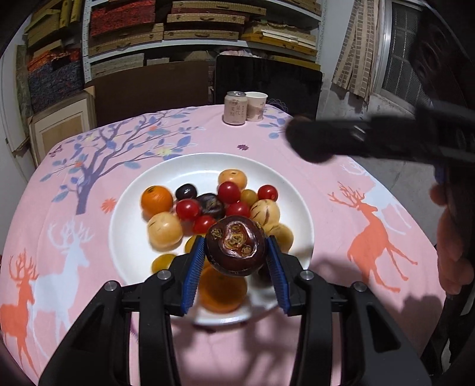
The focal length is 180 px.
Not the length, the width: how wide is the dark purple fruit at column 234, row 240 in mm? A rough figure will do.
37

ok so the dark purple fruit at column 234, row 240 and the can, which one is further away from the camera in this shot
can

Of the white plate and the paper cup, which one is farther from the camera?
paper cup

